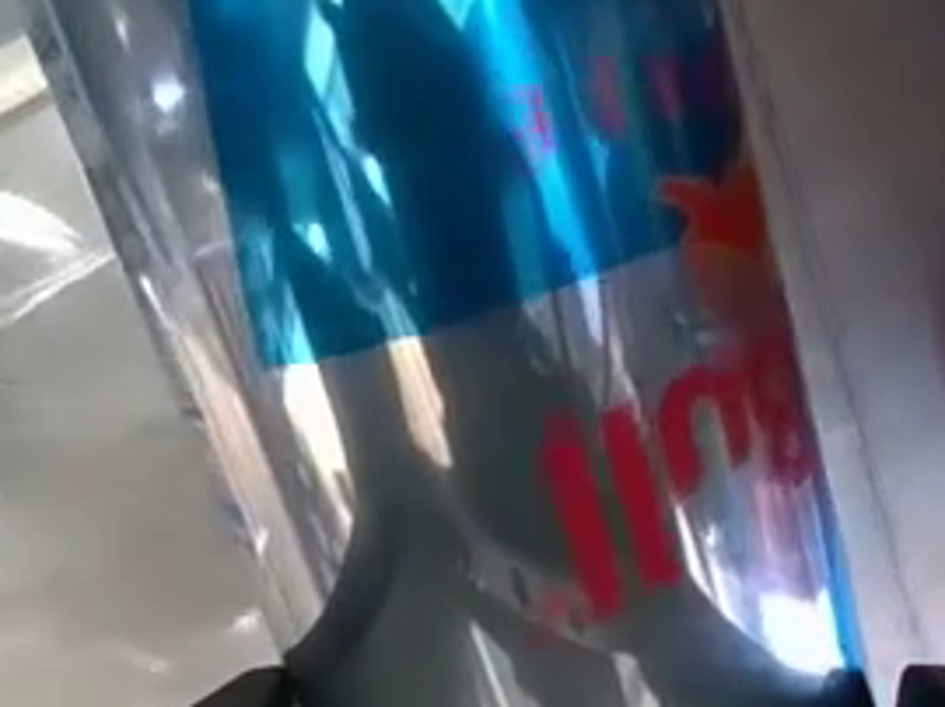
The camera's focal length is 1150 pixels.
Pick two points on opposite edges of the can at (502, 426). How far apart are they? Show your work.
True size ~ 4.6 cm
Edge pixels: (238, 521), (788, 324)
Size in pixels = sqrt((788 - 238)**2 + (521 - 324)**2) = 584 px
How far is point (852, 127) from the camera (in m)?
0.13
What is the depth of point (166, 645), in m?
0.13
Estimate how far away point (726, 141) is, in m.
0.08
